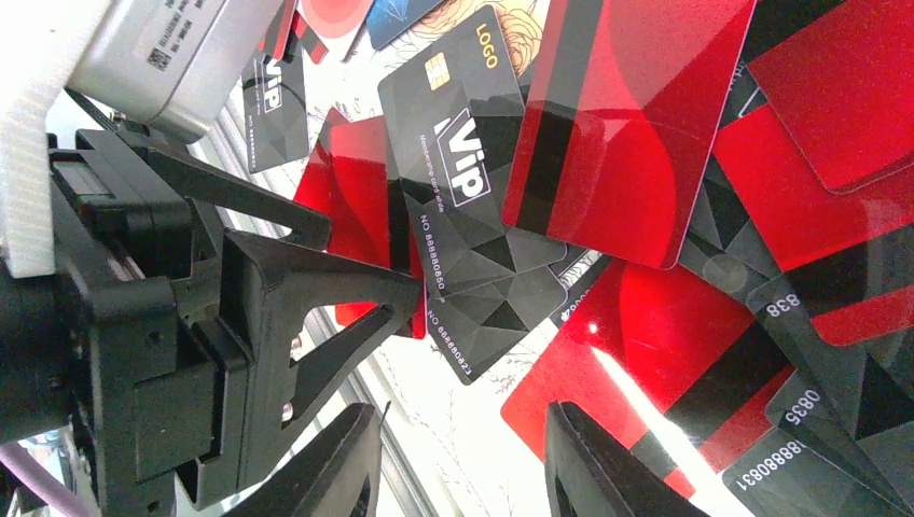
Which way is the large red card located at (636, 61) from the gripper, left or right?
Should be right.
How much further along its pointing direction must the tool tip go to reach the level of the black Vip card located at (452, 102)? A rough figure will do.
Approximately 10cm.
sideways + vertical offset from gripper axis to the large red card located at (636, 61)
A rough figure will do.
To line the gripper up with the large red card located at (636, 61) in its own frame, it should move 4cm to the right and 7cm up.
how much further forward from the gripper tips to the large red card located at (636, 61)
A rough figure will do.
The large red card located at (636, 61) is 6cm ahead.
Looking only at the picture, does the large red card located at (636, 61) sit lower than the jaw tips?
No.
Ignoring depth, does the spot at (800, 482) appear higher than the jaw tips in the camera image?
No.
